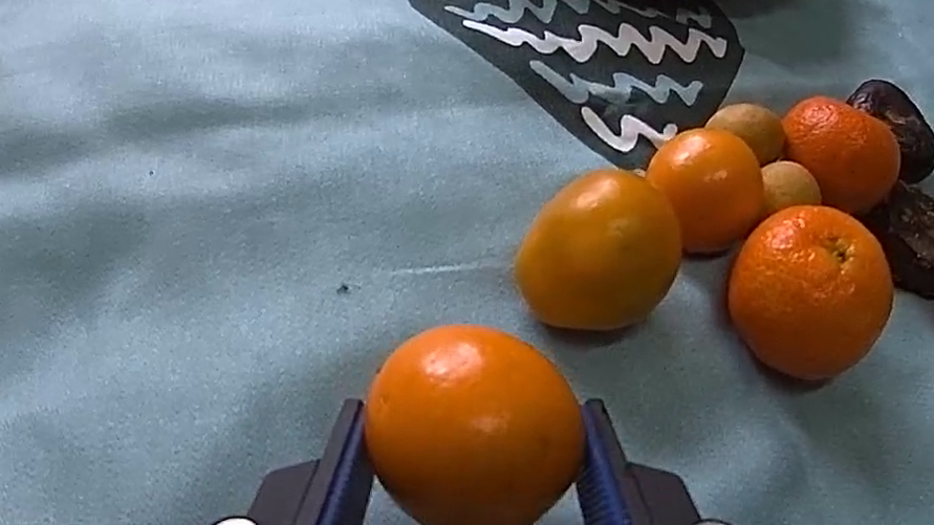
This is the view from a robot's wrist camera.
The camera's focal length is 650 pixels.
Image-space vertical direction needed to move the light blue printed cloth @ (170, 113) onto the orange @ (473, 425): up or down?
down
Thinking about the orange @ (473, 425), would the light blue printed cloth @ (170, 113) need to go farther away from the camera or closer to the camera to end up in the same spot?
closer
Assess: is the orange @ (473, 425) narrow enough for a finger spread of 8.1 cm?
yes
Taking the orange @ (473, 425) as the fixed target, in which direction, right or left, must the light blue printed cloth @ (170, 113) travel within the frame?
right
